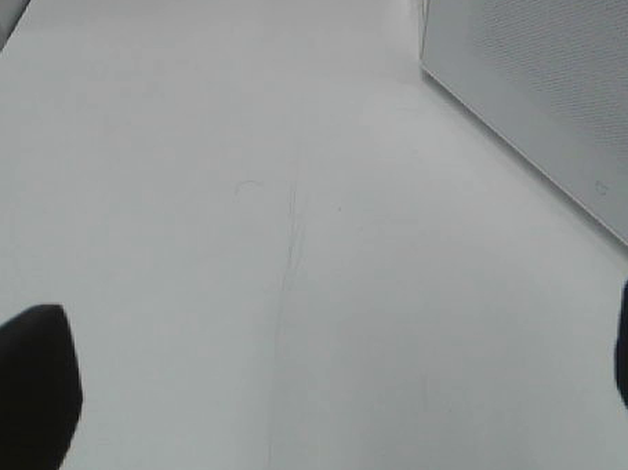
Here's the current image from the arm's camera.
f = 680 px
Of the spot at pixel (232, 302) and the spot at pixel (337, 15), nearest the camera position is the spot at pixel (232, 302).
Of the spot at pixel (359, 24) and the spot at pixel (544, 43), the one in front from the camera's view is the spot at pixel (544, 43).
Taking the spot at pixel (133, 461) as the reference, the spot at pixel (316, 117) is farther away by 14.2 centimetres.
